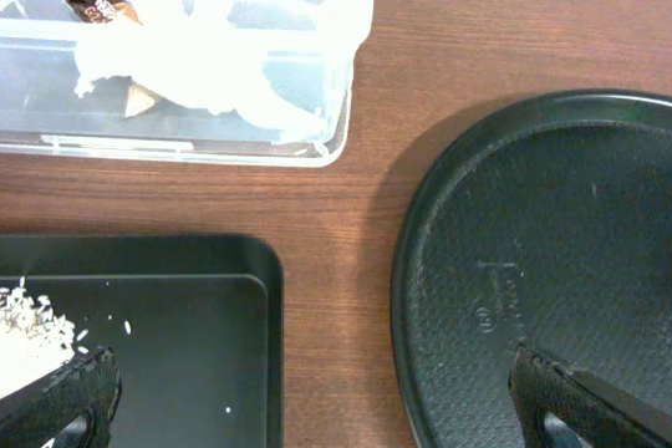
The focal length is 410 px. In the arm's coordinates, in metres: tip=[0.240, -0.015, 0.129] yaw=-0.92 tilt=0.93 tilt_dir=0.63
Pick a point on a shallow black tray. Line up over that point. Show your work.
Shallow black tray: pixel (191, 286)
Where the gripper would land: (305, 402)
Offset right in the image ≈ -0.071 m
Offset up in the image ≈ 0.063 m
Image right, in the arm's axes = (cos(yaw), sin(yaw)) = (cos(-0.92), sin(-0.92)) = (0.606, -0.796)
Image up, in the arm's axes = (-sin(yaw), cos(yaw)) = (0.796, 0.606)
Move = offset right * image right + offset up * image up = -0.071 * (0.606, -0.796) + 0.063 * (0.796, 0.606) = (0.007, 0.095) m
Goal = tip + move = (0.240, -0.015) + (0.007, 0.095) = (0.247, 0.080) m
Length of the move = sqrt(0.007^2 + 0.095^2) = 0.095 m
Lined up before the move (within 0.02 m)? 0.095 >= 0.02, so no
